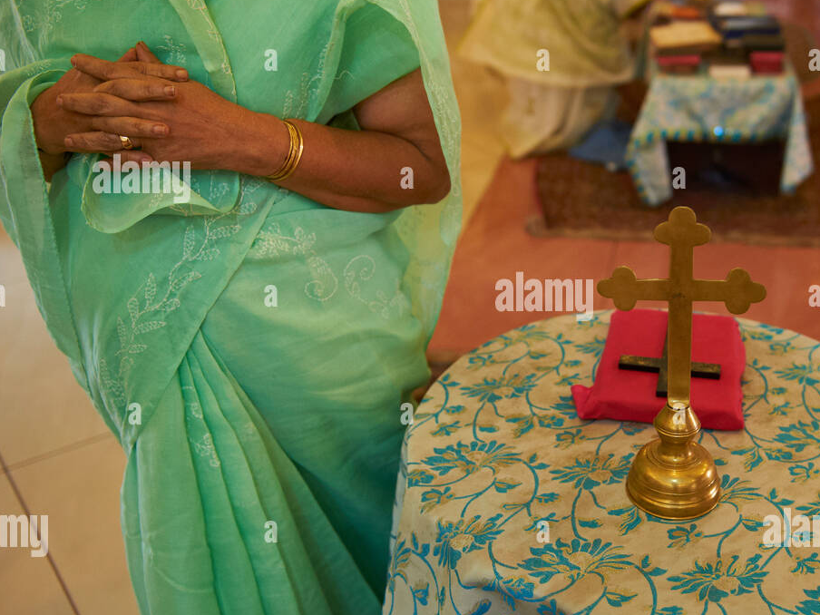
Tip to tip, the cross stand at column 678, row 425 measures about 1.1 feet.
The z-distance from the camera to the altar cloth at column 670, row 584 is 4.8 feet.
